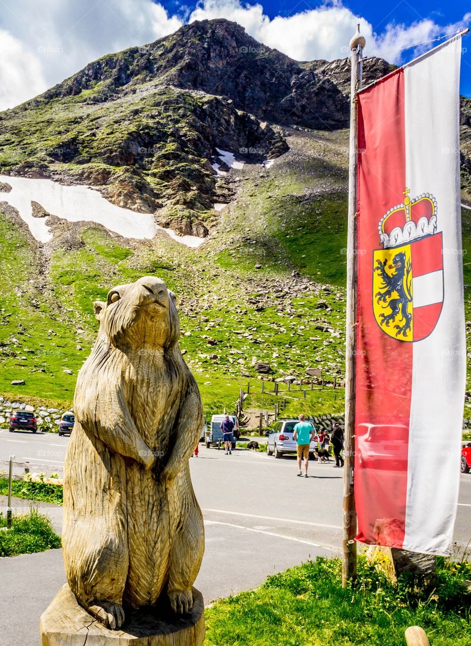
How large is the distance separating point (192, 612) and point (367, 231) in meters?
4.05

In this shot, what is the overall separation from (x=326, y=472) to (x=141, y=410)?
1350cm

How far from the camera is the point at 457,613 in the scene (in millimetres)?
4723

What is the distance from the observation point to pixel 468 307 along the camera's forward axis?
54688mm

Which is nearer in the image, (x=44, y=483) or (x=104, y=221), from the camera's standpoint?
(x=44, y=483)

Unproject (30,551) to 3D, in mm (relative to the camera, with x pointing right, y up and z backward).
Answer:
(-2927, -3269, -6820)

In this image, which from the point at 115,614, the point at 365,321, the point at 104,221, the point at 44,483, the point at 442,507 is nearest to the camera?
the point at 115,614

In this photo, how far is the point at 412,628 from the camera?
236 centimetres

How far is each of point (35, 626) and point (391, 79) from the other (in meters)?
6.59

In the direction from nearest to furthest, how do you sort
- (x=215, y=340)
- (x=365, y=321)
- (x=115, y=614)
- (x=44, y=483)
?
(x=115, y=614)
(x=365, y=321)
(x=44, y=483)
(x=215, y=340)

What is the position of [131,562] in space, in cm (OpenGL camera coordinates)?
(-59, -134, -267)

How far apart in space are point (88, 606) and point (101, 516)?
18.8 inches

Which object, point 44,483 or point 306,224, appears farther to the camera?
point 306,224

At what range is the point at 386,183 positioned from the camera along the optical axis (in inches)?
200

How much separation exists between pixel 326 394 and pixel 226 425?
15675 millimetres

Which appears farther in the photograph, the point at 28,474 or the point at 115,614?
the point at 28,474

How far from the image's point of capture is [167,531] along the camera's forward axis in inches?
109

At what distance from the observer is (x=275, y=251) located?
224 feet

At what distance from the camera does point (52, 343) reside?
44.3 m

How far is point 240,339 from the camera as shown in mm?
48406

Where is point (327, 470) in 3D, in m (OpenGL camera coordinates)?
(3.02, -4.85, -15.70)

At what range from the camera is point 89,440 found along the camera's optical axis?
2818mm

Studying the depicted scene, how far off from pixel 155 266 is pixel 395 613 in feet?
199
